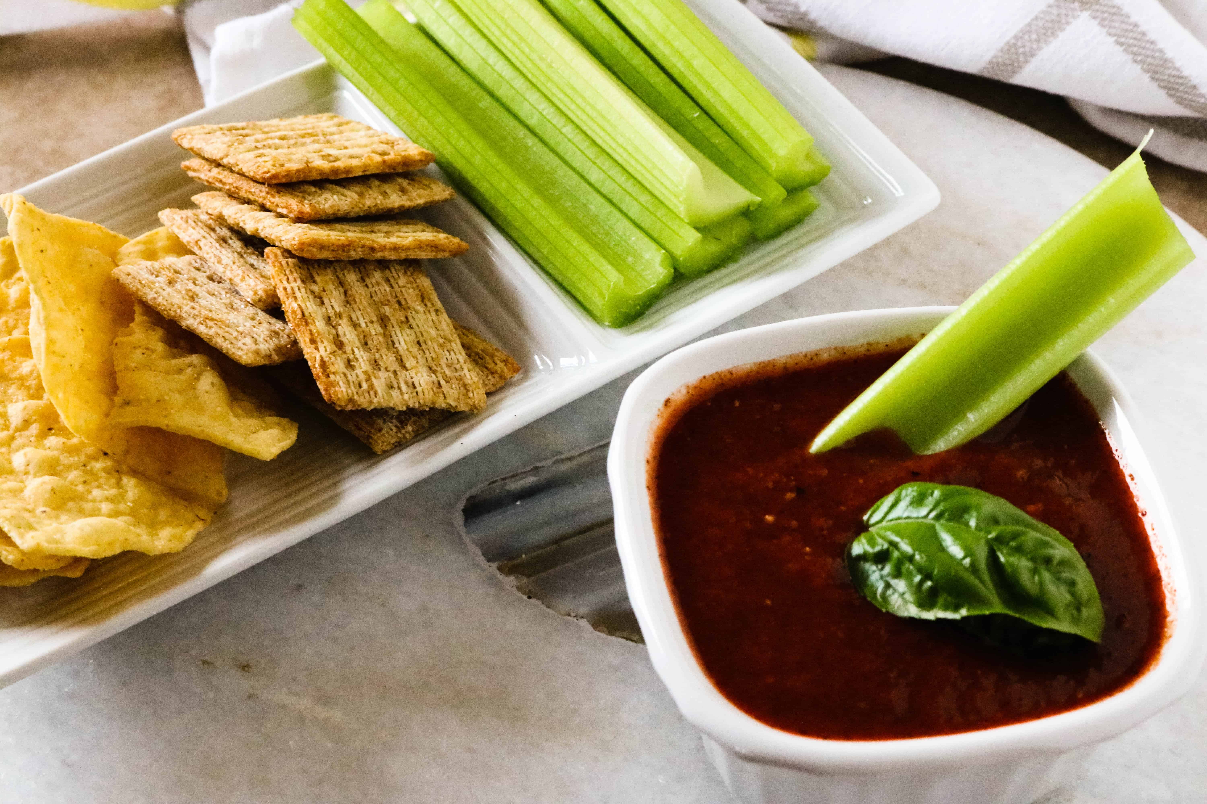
- camera-to-yellow tortilla chip located at (187, 391) distance: 305 mm
- the green basil leaf located at (972, 563) distance from viewpoint: 249 mm
- distance camera to the green celery stick located at (1024, 318): 281 mm
